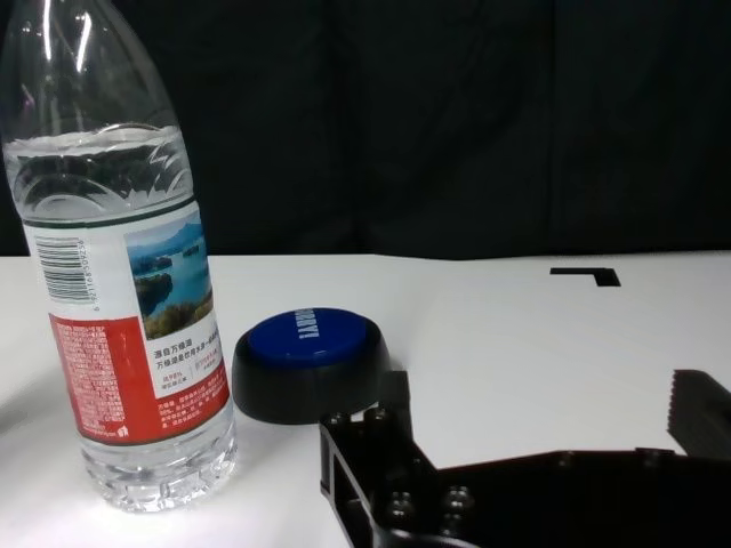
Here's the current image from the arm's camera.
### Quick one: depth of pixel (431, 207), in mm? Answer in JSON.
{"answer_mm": 574}

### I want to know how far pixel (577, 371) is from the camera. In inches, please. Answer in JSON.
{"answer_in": 14.8}

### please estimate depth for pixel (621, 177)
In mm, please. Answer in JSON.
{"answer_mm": 529}

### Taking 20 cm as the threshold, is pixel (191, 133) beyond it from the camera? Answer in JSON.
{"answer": true}

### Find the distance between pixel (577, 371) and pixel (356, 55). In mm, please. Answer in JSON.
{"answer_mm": 310}

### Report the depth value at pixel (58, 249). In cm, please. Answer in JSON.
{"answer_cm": 24.4}

